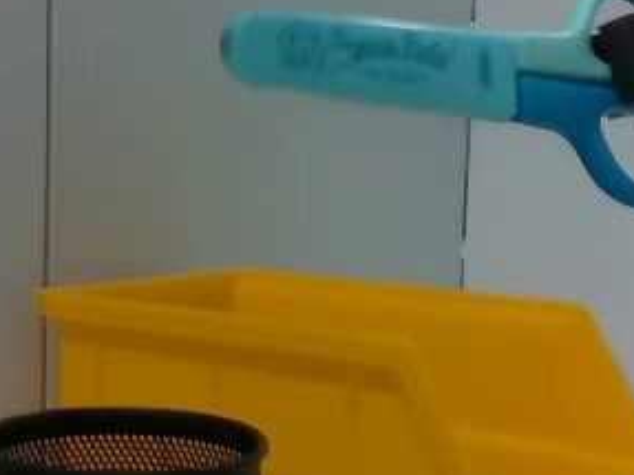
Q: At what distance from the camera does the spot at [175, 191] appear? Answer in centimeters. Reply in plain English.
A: In camera coordinates, the spot at [175, 191] has a depth of 65.7 cm.
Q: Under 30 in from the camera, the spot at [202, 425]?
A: Yes
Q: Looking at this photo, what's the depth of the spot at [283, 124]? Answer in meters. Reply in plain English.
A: The range from the camera to the spot at [283, 124] is 0.735 m.
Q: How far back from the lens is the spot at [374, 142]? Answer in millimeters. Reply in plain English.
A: Seen from the camera, the spot at [374, 142] lies at a depth of 819 mm.
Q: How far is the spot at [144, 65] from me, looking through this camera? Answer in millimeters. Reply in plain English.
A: In camera coordinates, the spot at [144, 65] has a depth of 631 mm.
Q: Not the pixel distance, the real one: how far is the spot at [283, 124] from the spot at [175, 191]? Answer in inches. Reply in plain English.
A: The distance separating the spot at [283, 124] and the spot at [175, 191] is roughly 4.0 in.
